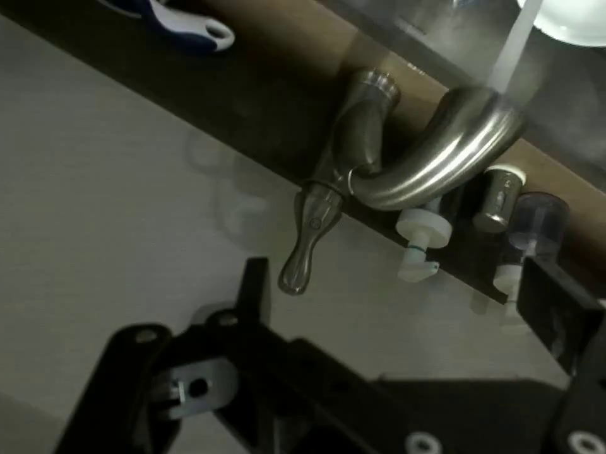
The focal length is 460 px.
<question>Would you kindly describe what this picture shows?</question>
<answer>A tilted view from a gripper shows a running metal faucet at a sink, with pump bottles and a blue and white handled item nearby.</answer>
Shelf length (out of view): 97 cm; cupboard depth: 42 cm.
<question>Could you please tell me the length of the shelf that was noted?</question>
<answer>The shelf is noted as 97 cm long.</answer>
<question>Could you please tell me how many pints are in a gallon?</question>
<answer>There are 8 pints in a gallon.</answer>
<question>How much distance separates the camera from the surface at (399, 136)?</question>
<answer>573 mm.</answer>
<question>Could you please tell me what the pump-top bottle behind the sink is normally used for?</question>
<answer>Dispensing liquid such as soap</answer>
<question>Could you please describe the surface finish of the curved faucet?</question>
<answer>Brushed, shiny metal</answer>
